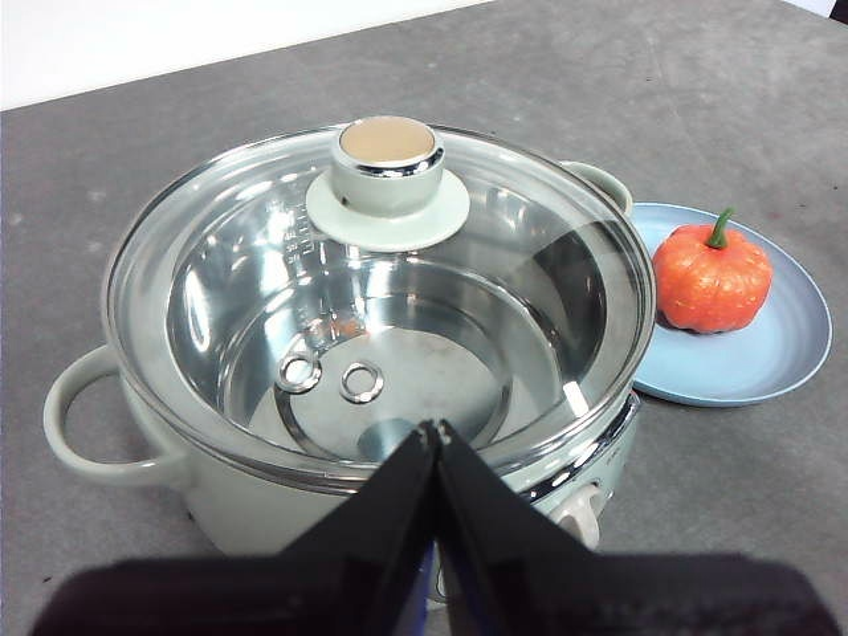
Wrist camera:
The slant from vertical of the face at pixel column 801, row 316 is 56°.
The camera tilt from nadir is 42°.
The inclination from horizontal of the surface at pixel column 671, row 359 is 1°.
